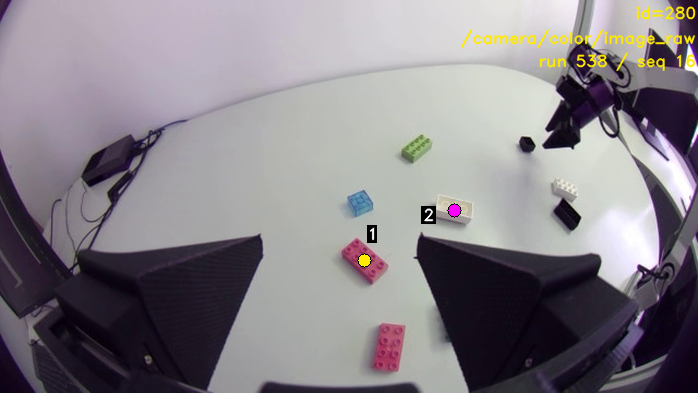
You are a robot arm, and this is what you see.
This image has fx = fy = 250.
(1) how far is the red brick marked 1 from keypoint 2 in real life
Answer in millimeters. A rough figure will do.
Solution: My estimate is 165 mm.
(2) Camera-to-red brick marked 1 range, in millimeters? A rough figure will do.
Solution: 325 mm from the camera.
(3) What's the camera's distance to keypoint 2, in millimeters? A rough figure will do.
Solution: Roughly 362 mm from the viewpoint.
